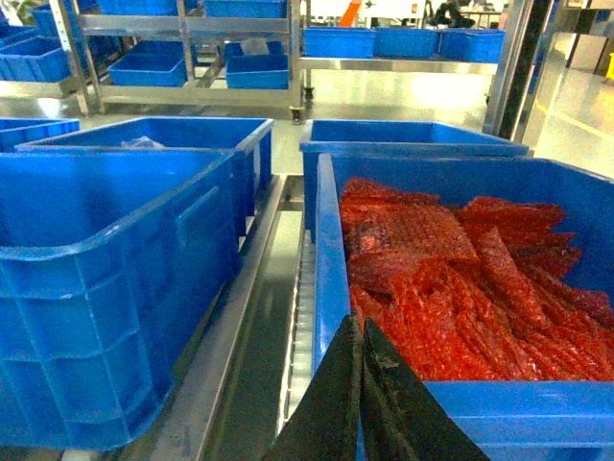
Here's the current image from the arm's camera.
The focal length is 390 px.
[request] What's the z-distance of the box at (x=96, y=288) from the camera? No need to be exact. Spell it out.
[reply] Twenty-four centimetres.
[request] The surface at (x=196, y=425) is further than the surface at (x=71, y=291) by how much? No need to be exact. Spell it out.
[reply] Seven centimetres.
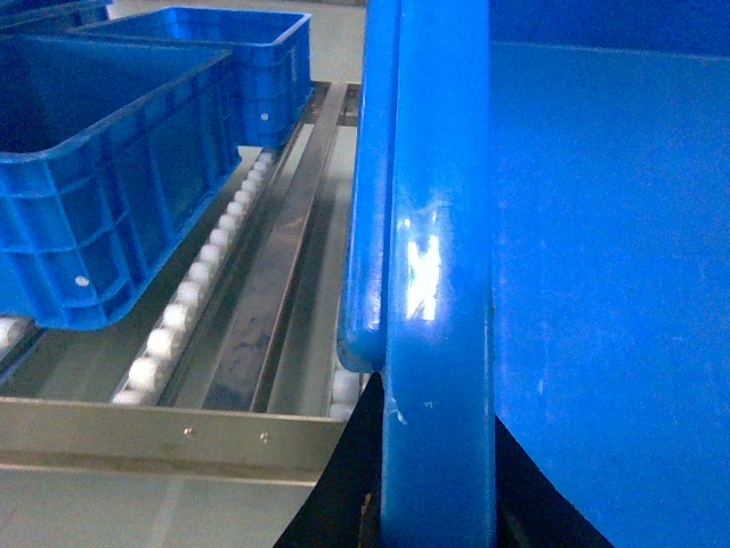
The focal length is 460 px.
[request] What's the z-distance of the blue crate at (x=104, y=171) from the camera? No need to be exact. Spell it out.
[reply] Thirty-nine centimetres.
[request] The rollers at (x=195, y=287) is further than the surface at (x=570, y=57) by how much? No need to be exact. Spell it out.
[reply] Twenty-three centimetres.
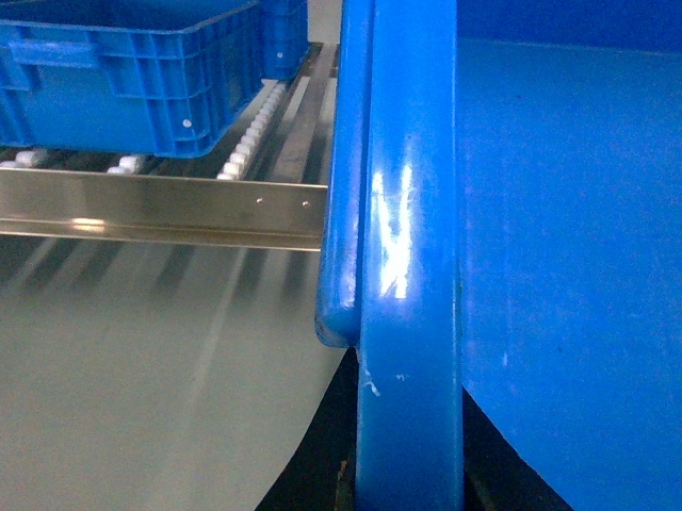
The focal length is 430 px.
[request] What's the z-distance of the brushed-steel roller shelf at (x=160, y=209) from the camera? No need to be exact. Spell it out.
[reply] Fifty-seven centimetres.
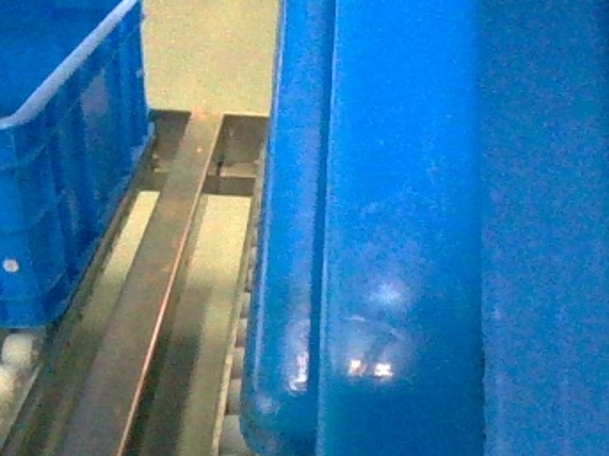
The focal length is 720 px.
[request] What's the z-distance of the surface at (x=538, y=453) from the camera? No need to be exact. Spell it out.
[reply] Twenty-two centimetres.
